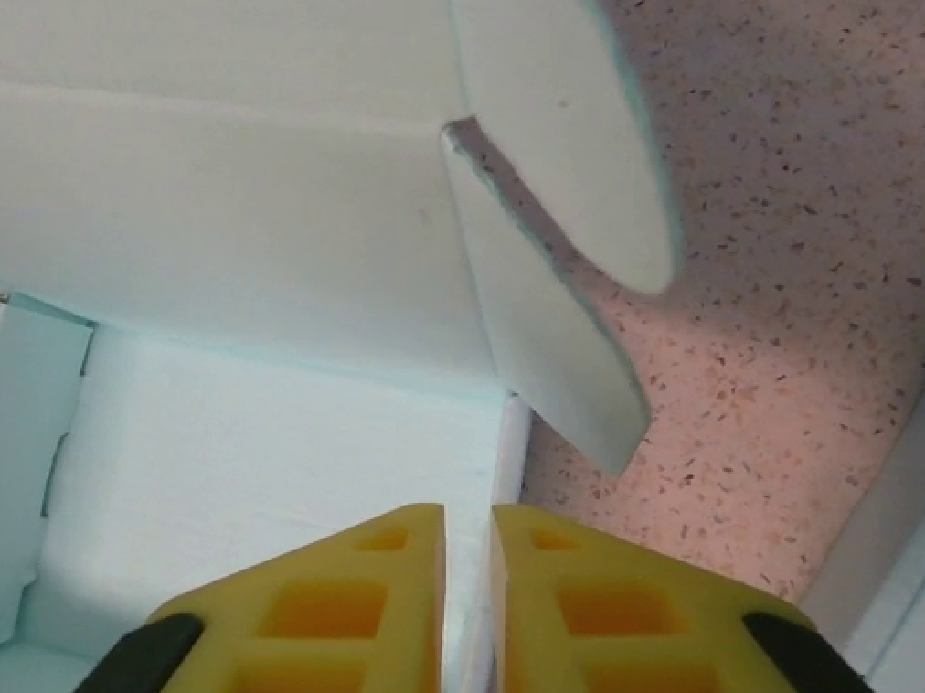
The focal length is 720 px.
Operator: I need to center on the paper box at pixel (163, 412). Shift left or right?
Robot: Left
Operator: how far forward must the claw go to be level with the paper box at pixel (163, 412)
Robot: 11.7 centimetres
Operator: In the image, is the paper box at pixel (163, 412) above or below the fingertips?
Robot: Above
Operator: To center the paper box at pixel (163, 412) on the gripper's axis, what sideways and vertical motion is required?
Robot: Left 9.6 centimetres, then down 6.9 centimetres
